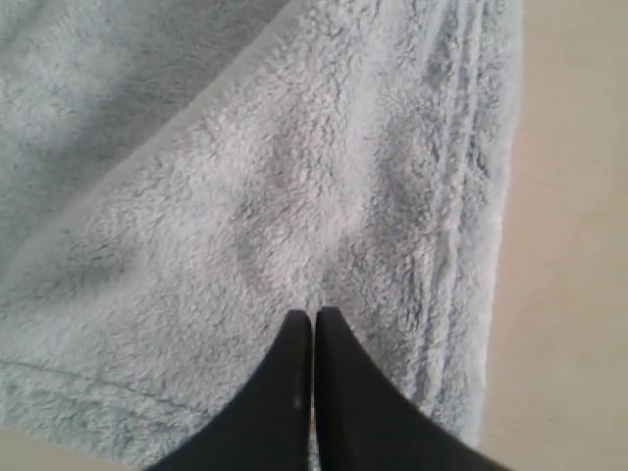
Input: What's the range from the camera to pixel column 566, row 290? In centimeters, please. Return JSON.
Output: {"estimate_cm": 14.9}
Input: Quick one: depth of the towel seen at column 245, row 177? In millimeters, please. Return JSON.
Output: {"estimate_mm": 158}
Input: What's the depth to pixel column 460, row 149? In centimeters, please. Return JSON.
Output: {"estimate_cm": 15.4}
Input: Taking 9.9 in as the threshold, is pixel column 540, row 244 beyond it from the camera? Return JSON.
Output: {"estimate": false}
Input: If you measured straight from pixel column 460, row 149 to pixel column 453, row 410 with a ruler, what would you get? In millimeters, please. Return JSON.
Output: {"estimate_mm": 80}
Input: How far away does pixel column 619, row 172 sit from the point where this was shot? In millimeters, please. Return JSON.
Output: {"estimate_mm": 150}
